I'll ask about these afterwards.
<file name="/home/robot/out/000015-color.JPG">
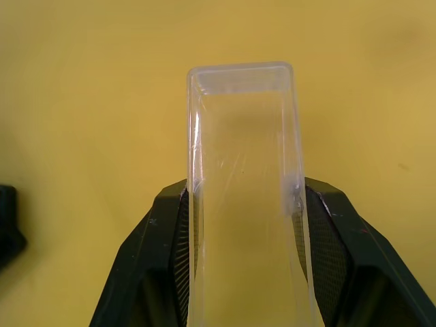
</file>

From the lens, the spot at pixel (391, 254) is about 60 millimeters away.
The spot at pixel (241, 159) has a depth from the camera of 97 millimeters.
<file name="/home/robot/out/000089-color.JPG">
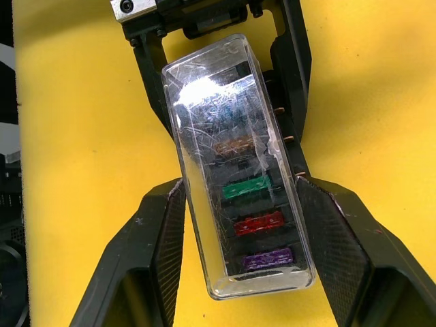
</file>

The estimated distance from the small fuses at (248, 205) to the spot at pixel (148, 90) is 74 millimeters.
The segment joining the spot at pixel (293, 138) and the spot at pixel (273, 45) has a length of 43 millimeters.
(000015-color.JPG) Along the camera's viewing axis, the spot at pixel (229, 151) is 99 millimeters out.
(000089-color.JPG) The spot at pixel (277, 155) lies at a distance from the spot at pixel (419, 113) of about 75 millimeters.
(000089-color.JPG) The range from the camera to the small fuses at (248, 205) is 102 millimeters.
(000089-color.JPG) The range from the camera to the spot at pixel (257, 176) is 106 millimeters.
